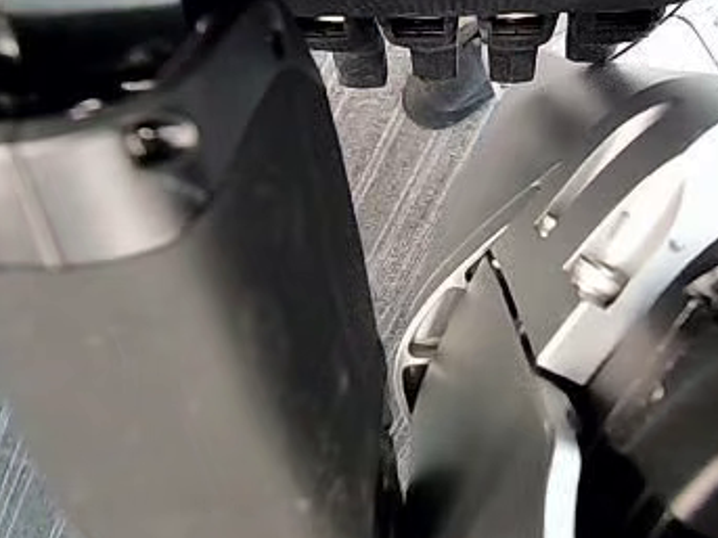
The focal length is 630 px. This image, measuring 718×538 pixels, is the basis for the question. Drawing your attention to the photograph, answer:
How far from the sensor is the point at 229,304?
5.3 cm

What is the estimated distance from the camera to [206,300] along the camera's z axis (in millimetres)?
52

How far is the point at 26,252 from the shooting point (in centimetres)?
4.7

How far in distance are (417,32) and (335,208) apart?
0.181 feet

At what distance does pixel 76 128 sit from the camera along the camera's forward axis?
0.044 m

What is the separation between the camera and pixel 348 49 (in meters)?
0.116

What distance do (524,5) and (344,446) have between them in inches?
2.78

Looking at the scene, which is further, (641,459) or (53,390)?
(641,459)

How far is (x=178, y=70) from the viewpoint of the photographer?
4.8 centimetres

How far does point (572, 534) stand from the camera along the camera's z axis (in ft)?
0.353

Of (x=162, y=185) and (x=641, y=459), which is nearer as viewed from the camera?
(x=162, y=185)

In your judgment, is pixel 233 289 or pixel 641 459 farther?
pixel 641 459

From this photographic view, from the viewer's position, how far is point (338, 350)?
0.221 ft

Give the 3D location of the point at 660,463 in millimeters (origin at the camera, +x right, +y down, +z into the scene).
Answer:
(53, 34, 109)

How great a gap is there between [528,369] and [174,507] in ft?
0.309

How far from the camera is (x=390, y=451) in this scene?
0.374 feet

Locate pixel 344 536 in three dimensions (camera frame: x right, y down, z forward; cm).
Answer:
(-0.1, 2.9, 7.3)

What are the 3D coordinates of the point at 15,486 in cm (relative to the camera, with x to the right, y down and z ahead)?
(-41.7, 26.4, 89.4)

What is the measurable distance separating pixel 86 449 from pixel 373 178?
612mm
